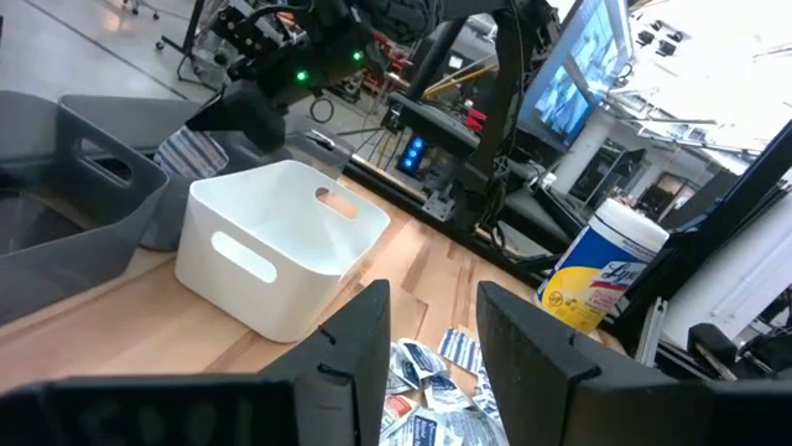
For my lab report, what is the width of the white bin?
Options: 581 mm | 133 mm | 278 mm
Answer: 133 mm
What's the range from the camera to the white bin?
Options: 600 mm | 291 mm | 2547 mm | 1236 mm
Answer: 291 mm
